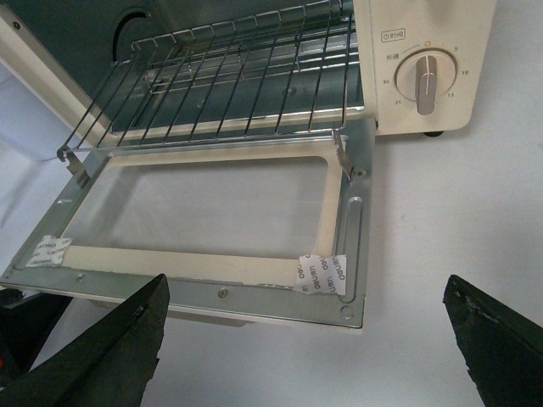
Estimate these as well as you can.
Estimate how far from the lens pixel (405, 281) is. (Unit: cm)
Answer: 22.4 cm, roughly.
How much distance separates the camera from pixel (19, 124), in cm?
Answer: About 39.6 cm.
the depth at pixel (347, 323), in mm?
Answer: It's 178 mm away.
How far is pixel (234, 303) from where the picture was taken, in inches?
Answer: Its depth is about 8.0 in.
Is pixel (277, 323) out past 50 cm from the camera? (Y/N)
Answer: N.
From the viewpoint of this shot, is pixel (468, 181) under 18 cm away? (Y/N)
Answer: N.
